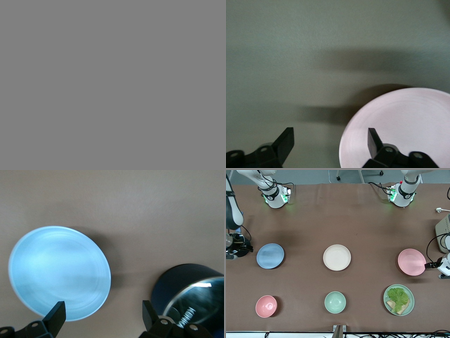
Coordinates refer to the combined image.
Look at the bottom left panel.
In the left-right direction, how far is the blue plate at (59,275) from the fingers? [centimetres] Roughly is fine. Left 10 cm.
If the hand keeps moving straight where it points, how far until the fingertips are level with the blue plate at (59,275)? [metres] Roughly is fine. 0.12 m.
